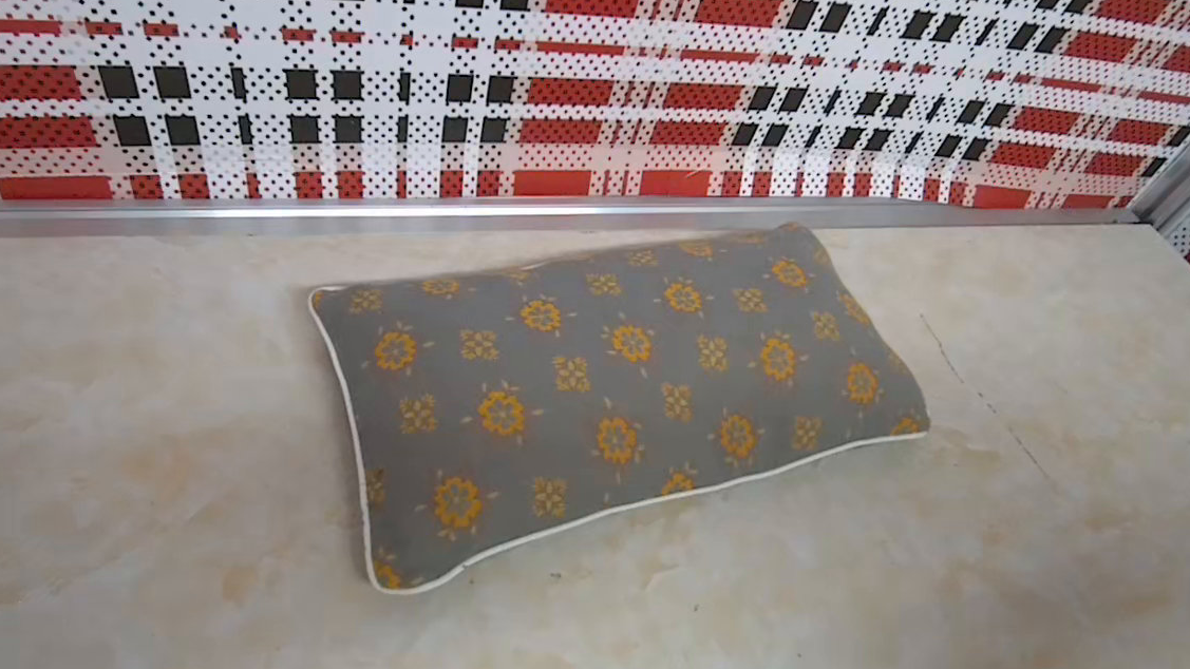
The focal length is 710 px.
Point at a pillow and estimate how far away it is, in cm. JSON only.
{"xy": [559, 394], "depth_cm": 37.6}
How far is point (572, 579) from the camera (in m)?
0.379
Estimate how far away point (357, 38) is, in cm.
46.5
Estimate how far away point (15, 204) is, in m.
0.481
